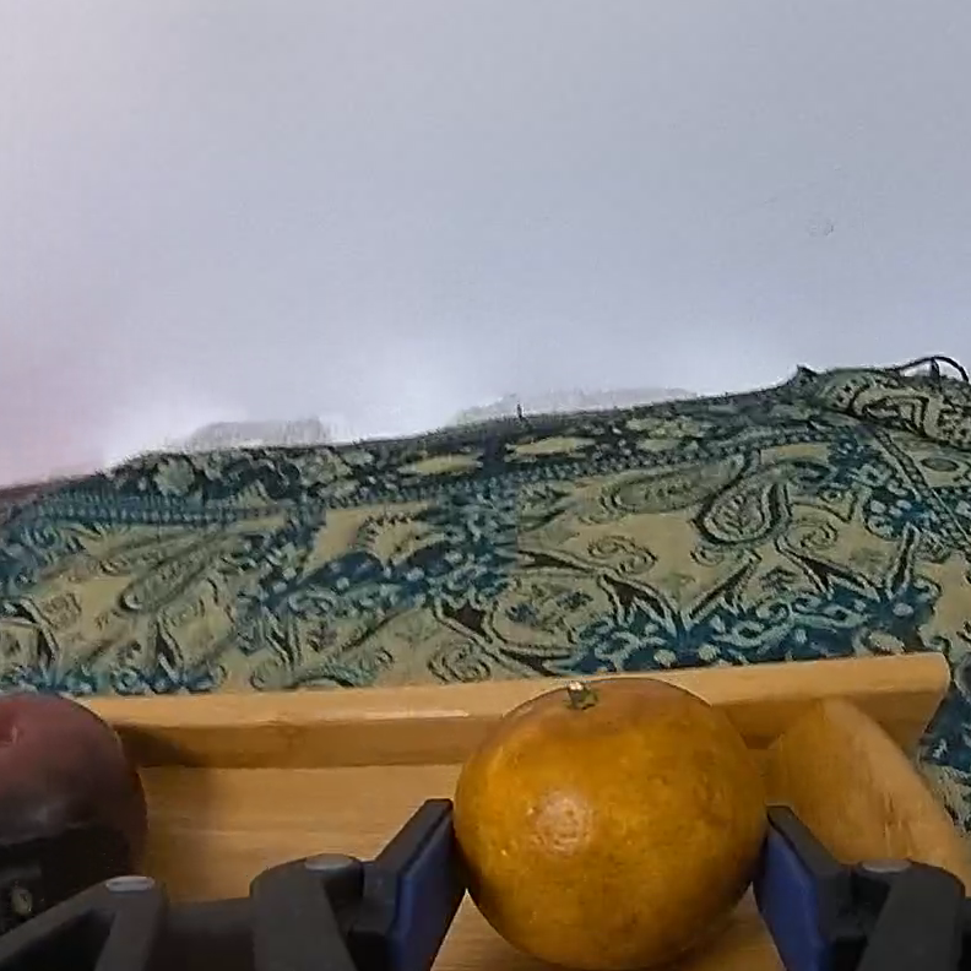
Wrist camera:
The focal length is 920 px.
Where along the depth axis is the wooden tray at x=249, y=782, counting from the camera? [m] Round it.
around 0.22 m
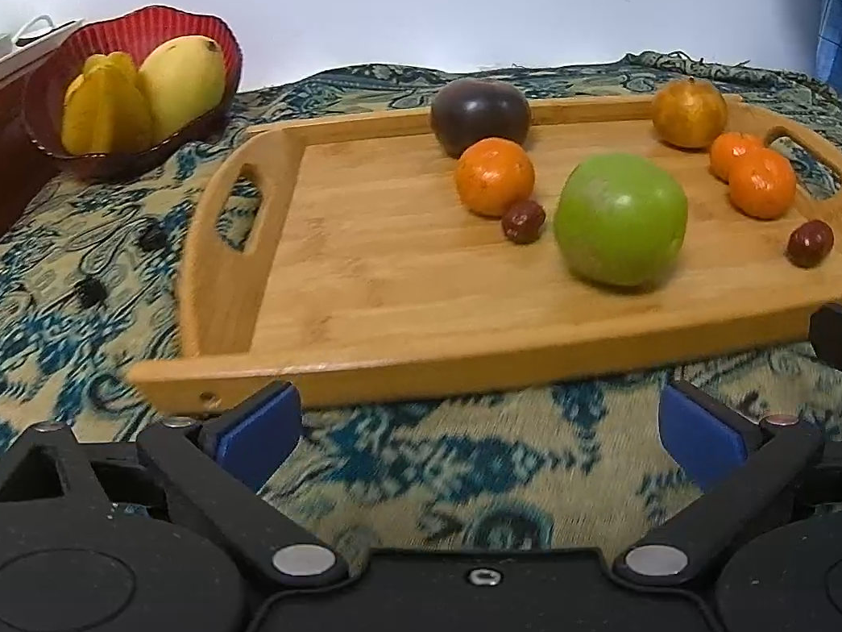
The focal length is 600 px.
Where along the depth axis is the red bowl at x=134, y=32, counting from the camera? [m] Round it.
around 0.53 m
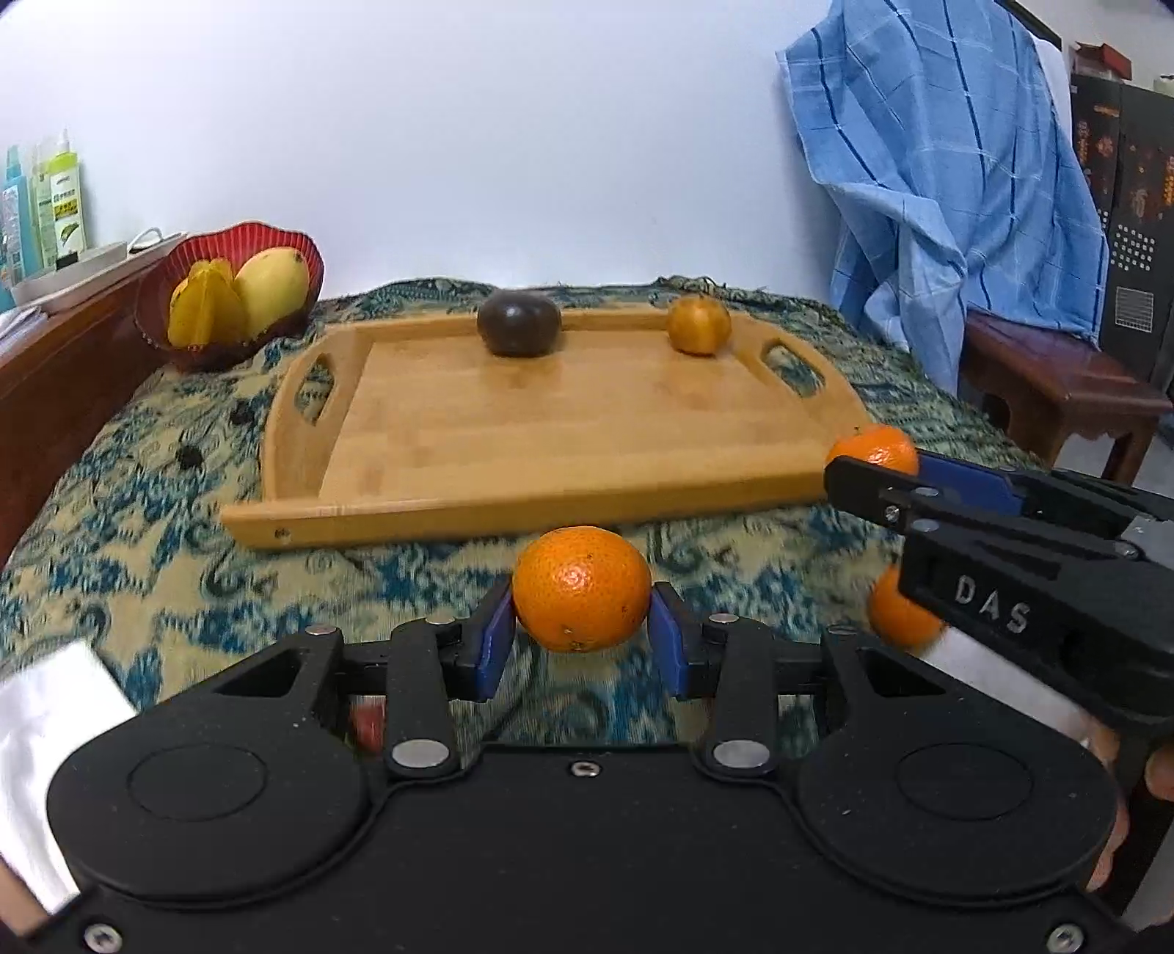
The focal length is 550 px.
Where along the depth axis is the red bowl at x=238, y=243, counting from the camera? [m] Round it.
around 0.53 m
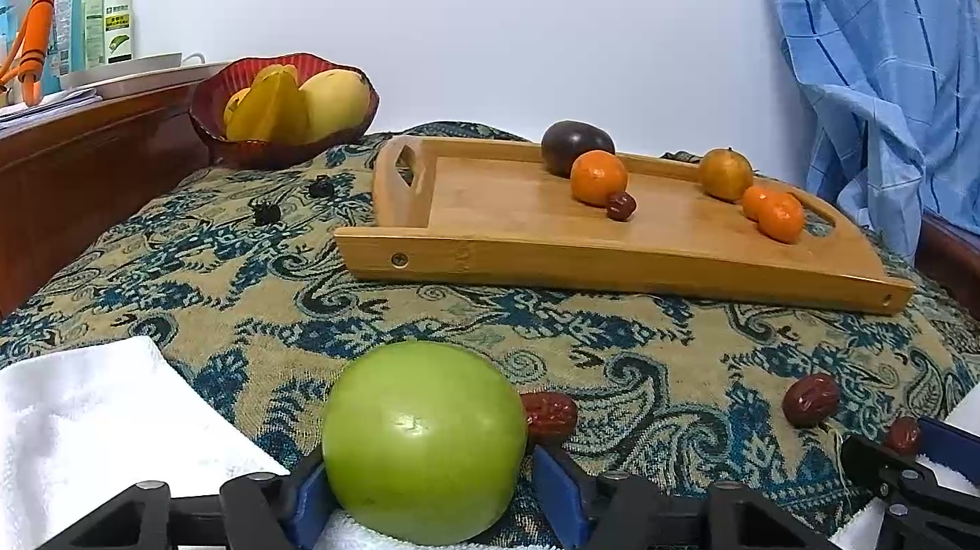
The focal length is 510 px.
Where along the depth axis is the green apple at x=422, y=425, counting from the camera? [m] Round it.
around 0.12 m
